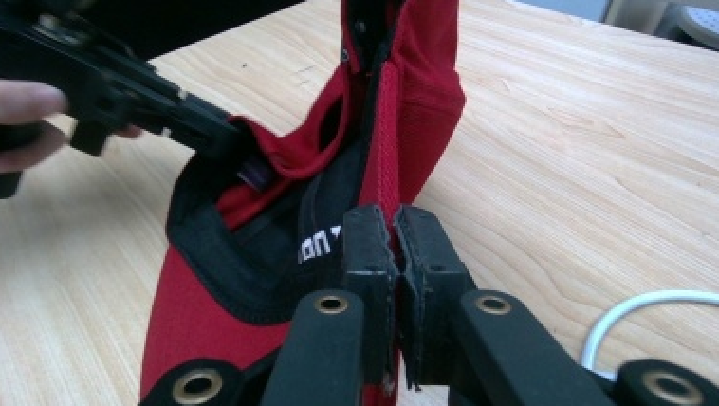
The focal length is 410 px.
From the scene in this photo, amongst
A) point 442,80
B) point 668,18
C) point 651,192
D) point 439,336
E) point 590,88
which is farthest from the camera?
point 668,18

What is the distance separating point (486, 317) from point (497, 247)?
0.186 meters

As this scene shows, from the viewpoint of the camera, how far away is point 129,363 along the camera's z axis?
201 millimetres

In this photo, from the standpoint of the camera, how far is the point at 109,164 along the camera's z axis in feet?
1.044

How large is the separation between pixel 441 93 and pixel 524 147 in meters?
0.153

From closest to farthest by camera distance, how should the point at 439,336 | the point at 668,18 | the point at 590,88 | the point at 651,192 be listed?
the point at 439,336
the point at 651,192
the point at 590,88
the point at 668,18

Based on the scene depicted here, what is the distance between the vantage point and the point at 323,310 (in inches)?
2.77

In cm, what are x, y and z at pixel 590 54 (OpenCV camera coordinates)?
(22.5, -14.5, 40.7)

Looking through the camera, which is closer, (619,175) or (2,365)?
(2,365)

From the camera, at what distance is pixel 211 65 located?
1.404 feet

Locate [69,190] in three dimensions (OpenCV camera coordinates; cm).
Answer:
(-21.4, -0.9, 29.8)

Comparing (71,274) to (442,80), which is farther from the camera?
(71,274)

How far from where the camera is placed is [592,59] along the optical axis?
1.307 ft

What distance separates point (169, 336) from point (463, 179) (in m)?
0.205

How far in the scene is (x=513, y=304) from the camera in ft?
0.236

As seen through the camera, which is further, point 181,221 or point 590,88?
point 590,88

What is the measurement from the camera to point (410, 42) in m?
0.169

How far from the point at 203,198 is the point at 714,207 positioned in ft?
1.040

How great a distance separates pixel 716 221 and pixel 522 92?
17.2 cm

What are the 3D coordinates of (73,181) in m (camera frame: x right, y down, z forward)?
(-0.217, -0.016, 0.306)

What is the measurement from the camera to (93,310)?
0.735 ft

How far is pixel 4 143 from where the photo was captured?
21.9 centimetres

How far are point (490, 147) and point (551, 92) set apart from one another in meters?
0.100
